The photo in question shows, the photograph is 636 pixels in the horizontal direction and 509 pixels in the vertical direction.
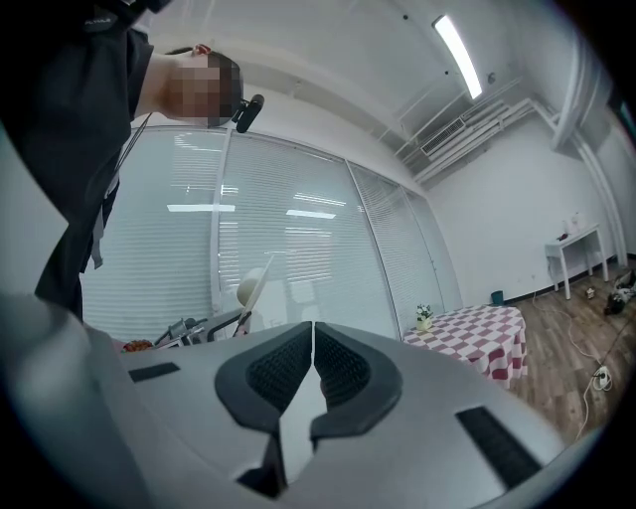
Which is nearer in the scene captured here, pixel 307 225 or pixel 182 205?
pixel 182 205

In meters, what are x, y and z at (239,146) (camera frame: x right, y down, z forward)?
(-0.555, -0.747, 0.868)

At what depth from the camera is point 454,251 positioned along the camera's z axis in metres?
2.204

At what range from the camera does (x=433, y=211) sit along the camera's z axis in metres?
2.504

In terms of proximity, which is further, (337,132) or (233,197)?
(337,132)

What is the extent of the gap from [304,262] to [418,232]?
167.4 centimetres

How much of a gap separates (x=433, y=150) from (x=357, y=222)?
232.4 centimetres

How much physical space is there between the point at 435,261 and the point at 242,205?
2253 mm

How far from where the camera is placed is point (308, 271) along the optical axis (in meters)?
0.801

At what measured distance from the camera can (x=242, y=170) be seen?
2.675ft

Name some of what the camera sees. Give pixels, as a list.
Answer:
- plate (257, 288)

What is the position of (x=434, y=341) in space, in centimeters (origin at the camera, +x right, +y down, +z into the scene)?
(69.0, 53.2, 67.6)

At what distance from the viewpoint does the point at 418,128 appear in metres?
1.908

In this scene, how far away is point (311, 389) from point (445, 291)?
2063 millimetres

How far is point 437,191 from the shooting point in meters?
2.409

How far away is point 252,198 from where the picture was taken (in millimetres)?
787

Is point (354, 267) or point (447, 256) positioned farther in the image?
point (447, 256)

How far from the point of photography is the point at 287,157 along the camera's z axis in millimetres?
1045
